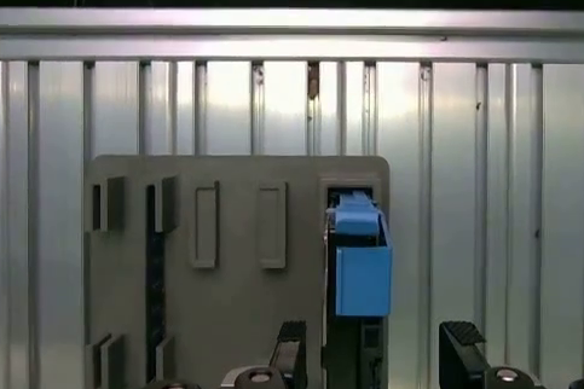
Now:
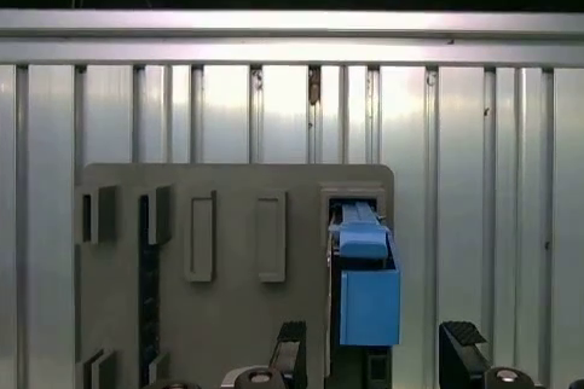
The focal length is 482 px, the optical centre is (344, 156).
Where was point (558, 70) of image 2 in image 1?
[546, 66]
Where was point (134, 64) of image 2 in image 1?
[140, 60]
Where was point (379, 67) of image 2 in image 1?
[375, 62]
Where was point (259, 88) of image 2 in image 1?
[260, 83]
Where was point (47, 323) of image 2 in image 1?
[58, 308]
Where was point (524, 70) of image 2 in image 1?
[514, 66]
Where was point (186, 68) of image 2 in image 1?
[190, 64]
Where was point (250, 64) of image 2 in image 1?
[252, 60]
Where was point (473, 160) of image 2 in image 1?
[465, 151]
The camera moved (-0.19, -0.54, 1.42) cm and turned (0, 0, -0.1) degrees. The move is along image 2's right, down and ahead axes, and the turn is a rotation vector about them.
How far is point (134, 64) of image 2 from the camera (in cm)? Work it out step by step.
Same point in image 1: (140, 60)
Lens distortion: small
Corrected for the turn = (140, 60) rotated by (0, 0, 0.1) degrees = (140, 60)
Disparity in x = 140 - 134 = 6 px, too small to triangulate
Estimated depth ~ 32.8 cm
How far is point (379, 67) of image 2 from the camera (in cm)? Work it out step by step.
Same point in image 1: (375, 62)
Lens distortion: small
Corrected for the turn = (375, 62) rotated by (0, 0, 0.1) degrees = (375, 62)
Disparity in y = 62 - 67 = -5 px, too small to triangulate
Estimated depth ~ 33.0 cm
